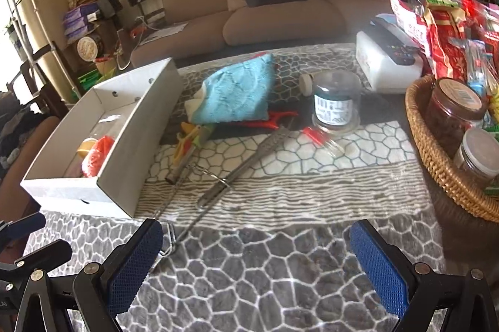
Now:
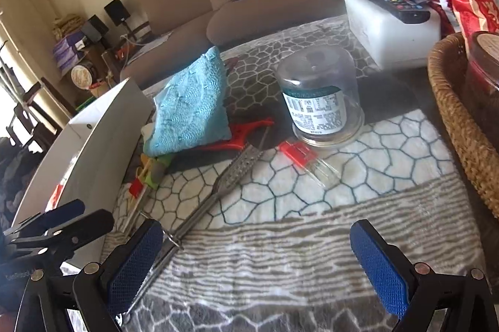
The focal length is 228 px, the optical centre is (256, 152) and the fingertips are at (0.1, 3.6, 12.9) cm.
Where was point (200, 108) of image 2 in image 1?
[253, 93]
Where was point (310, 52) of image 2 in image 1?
[334, 72]
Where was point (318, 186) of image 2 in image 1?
[329, 155]
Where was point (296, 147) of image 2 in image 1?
[315, 131]
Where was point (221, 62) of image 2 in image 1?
[272, 65]
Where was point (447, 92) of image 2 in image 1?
[416, 113]
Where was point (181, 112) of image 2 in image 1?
[236, 94]
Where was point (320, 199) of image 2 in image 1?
[331, 163]
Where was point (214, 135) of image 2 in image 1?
[257, 115]
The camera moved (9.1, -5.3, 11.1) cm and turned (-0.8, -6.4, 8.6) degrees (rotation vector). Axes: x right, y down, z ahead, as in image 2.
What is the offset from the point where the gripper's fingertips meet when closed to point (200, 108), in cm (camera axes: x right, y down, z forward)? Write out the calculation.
Match in image 1: (253, 93)
Lens distortion: small
Without the rotation = (253, 93) rotated by (0.8, 6.4, -8.6) degrees = (269, 89)
Disparity in x = 269 - 200 = 69 px
Pixels from centre = 269 - 256 = 13 px
Depth = (focal length * move right - pixels from centre * move ahead) / disparity = (228 * 9.1 - 13 * 11.1) / 69 = (2074.8 - 144.3) / 69 = 1930.5 / 69 = 28.0 cm
Right of the camera: about -7.0 cm
Down from the camera: about -5.6 cm
From the fingertips = (right, down, depth) - fingertips = (-7.0, -5.6, 28.0) - (0.1, 3.6, 12.9) = (-7.1, -9.2, 15.1) cm
Would the fingertips close on that exact spot? no
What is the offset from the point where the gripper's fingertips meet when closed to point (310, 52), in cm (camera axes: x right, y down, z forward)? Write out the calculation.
Match in image 1: (334, 72)
Lens distortion: too large to triangulate
Estimated depth: about 23.0 cm
Right of the camera: about 6.0 cm
Down from the camera: about -11.1 cm
From the fingertips = (right, down, depth) - fingertips = (6.0, -11.1, 23.0) - (0.1, 3.6, 12.9) = (5.9, -14.7, 10.1) cm
Would the fingertips close on that exact spot? no
